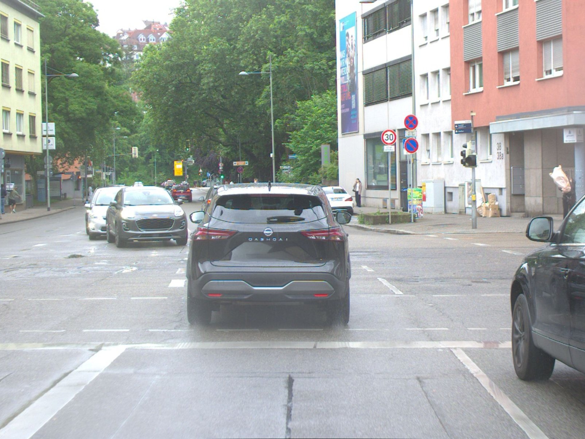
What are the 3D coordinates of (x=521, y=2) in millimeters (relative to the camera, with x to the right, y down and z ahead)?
(8527, -8033, 46596)

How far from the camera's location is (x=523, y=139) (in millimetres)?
47702

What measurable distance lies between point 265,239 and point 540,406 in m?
4.52

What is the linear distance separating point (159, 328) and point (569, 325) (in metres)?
6.26

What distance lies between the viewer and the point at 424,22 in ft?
194

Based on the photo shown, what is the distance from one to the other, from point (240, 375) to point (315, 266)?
108 inches

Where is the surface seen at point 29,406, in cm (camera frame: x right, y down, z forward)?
(-186, 131, 888)

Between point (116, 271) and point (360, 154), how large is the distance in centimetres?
5053

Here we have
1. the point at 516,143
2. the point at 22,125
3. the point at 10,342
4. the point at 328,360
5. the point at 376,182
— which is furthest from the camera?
the point at 22,125

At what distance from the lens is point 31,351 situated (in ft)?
39.6

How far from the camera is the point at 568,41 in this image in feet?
139

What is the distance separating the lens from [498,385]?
33.6 feet

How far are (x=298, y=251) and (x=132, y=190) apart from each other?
20808 millimetres

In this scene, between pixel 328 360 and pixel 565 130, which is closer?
pixel 328 360

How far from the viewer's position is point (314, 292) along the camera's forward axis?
13.0 metres

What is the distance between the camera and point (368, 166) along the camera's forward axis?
71.3 metres

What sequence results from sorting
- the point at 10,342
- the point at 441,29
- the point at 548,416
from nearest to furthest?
1. the point at 548,416
2. the point at 10,342
3. the point at 441,29

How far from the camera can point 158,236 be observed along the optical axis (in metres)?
31.6

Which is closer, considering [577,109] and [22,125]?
[577,109]

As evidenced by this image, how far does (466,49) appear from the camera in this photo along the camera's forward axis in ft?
172

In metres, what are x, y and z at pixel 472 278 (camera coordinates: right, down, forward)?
(3.01, 0.98, 20.95)

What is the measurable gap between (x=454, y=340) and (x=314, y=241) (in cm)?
180

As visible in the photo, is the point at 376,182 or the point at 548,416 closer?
the point at 548,416
